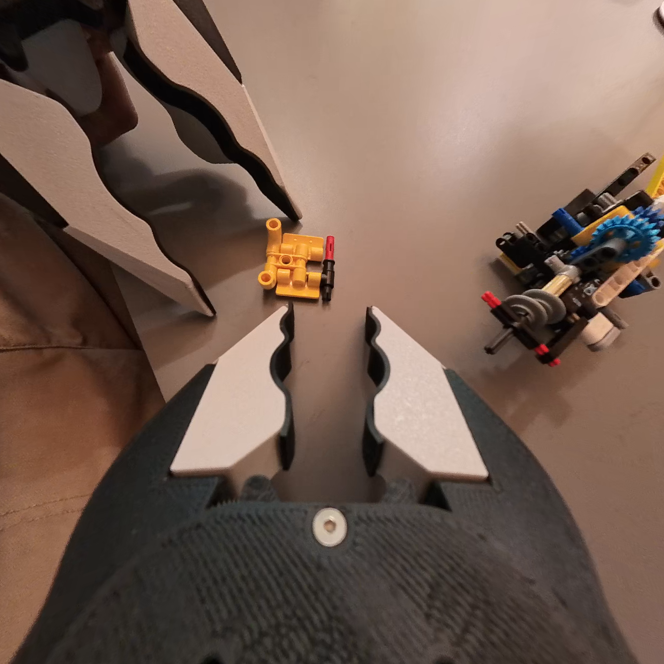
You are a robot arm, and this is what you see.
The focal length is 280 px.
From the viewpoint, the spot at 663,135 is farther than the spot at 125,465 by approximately 16.3 cm.
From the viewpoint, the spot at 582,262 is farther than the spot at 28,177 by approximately 4.0 cm.
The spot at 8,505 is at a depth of 13.2 cm.
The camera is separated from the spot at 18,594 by 12.6 cm.
